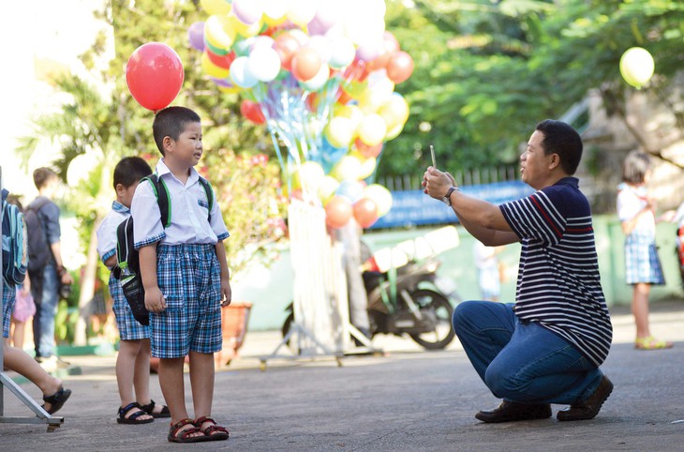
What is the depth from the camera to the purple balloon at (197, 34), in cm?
1053.1
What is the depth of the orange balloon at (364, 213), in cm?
1042.2
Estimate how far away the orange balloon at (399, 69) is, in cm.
1070.3
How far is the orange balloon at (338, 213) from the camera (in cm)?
1029.7
